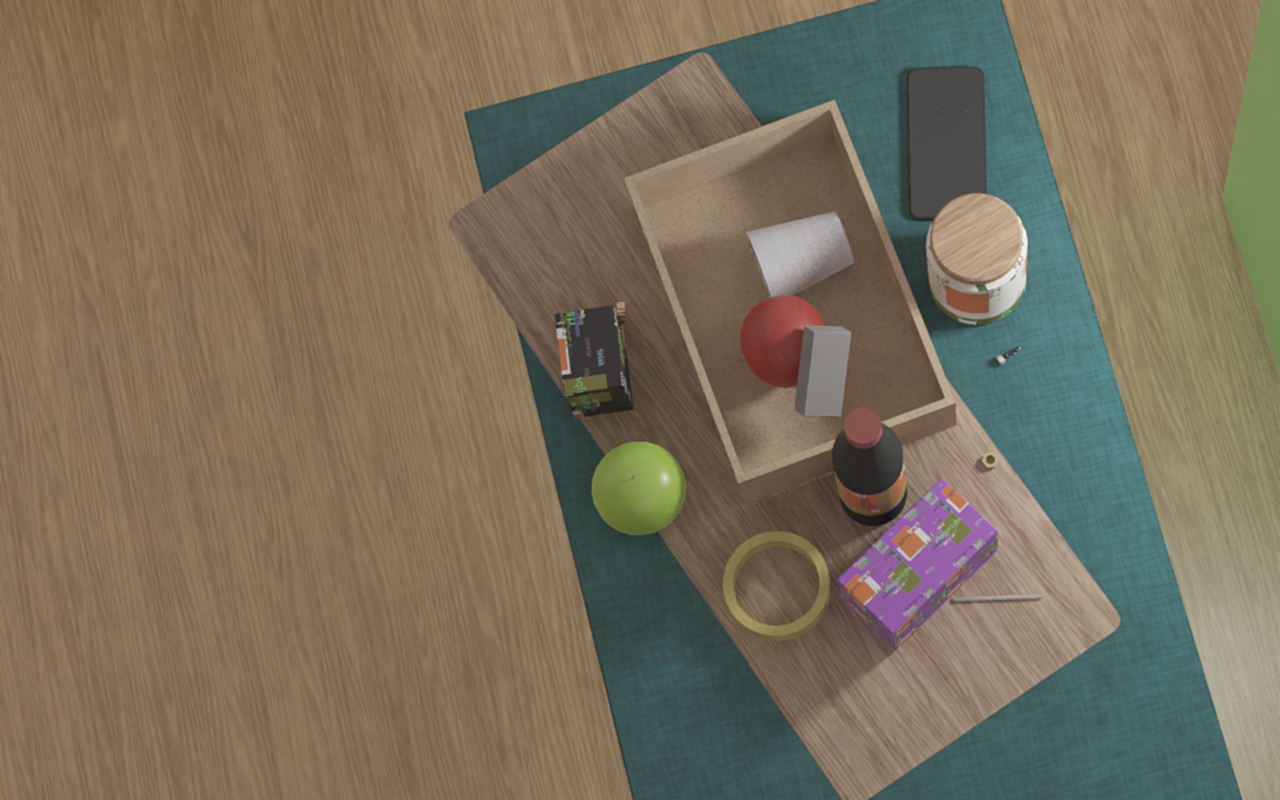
Looking through the camera, point (323, 445) is about 3.9 metres away.
Looking through the camera, the cup @ (800, 253) is about 2.9 metres away.
From the viewpoint of this photo, the box @ (594, 361) is 2.8 metres away.
Ranking point (377, 796) and the phone @ (945, 137) by depth, the farther comes out as point (377, 796).
The 3D distance between the box @ (594, 361) and the phone @ (945, 137) comes to 0.4 metres.
Between point (141, 326) and point (793, 136), the more distant from the lens is point (141, 326).
